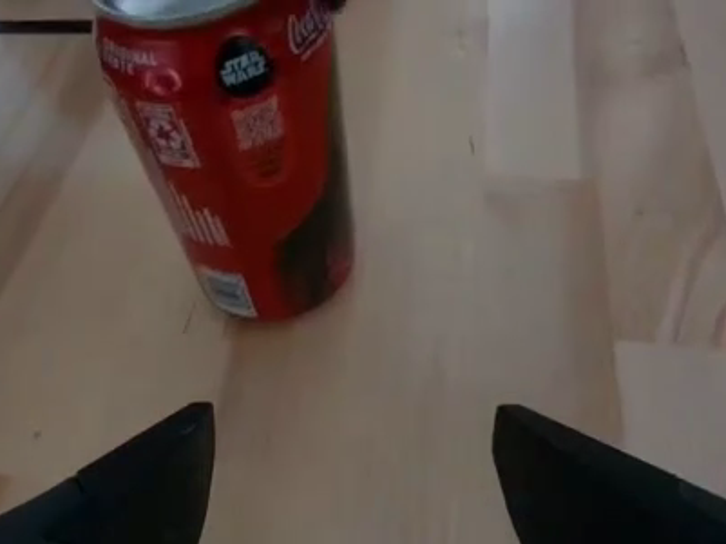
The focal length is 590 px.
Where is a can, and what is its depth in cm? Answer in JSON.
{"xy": [219, 71], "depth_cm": 13.9}
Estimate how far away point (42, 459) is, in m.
0.213
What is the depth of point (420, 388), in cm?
20.7
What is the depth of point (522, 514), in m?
0.095
